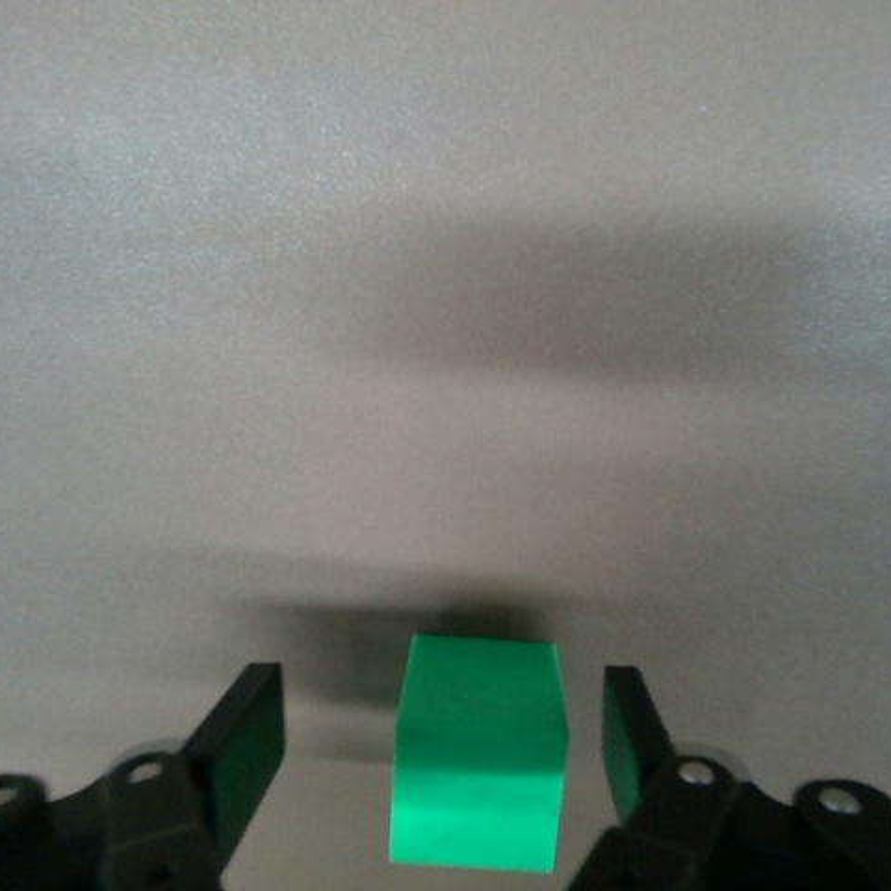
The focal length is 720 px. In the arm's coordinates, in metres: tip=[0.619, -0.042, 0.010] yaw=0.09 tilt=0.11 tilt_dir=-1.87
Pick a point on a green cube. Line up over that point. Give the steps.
Green cube: at (479, 769)
Where the gripper would land: (442, 725)
Gap right in the picture ≈ 0.011 m
Gap up in the picture ≈ 0.008 m (measured parallel to the ground, though from here the point appears below the landing spot)
Picture right, in the arm's axes = (cos(yaw), sin(yaw)) = (cos(0.09), sin(0.09)) = (0.996, 0.090)
Picture up, in the arm's axes = (-sin(yaw), cos(yaw)) = (-0.090, 0.996)
Move = gap right × picture right + gap up × picture up = 0.011 × (0.996, 0.090) + 0.008 × (-0.090, 0.996) = (0.010, 0.009) m
Goal = tip + move = (0.619, -0.042) + (0.010, 0.009) = (0.629, -0.033) m
Distance to move = √(0.010² + 0.009²) = 0.013 m
Lined up to begin with (within 0.02 m)? 0.013 < 0.02, so yes
